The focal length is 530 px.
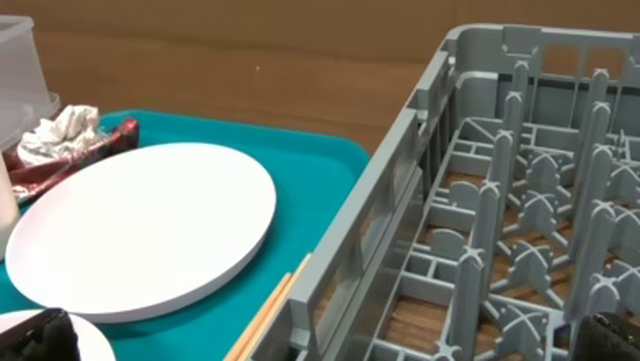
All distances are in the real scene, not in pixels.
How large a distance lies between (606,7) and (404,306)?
0.393 m

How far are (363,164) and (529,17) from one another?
0.271 m

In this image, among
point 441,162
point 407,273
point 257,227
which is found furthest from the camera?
point 441,162

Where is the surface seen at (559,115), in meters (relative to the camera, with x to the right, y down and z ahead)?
(0.200, -0.055, 0.435)

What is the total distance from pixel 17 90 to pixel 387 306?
0.443 metres

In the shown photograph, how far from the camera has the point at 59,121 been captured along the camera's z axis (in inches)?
18.24

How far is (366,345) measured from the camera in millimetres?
277

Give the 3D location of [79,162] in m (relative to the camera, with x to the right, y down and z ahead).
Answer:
(-0.204, -0.016, 0.451)

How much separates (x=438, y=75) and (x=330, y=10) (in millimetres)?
315

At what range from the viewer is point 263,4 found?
67.4 cm

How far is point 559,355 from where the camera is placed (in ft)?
0.891

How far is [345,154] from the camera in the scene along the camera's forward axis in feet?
1.492

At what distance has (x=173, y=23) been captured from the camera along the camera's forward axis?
0.754 meters

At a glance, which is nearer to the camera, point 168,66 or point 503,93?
point 503,93

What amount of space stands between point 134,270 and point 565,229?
0.958 feet

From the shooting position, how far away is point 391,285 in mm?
304

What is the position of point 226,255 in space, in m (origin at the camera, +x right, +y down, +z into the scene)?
(-0.064, 0.051, 0.366)

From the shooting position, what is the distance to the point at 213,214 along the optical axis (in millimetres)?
402

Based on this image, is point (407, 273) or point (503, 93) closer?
point (407, 273)

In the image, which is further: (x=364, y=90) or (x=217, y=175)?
(x=364, y=90)

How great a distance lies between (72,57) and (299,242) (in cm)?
53.2

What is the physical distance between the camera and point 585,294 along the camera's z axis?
0.273 metres

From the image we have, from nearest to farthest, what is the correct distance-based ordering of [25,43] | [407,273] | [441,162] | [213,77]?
[407,273], [441,162], [25,43], [213,77]
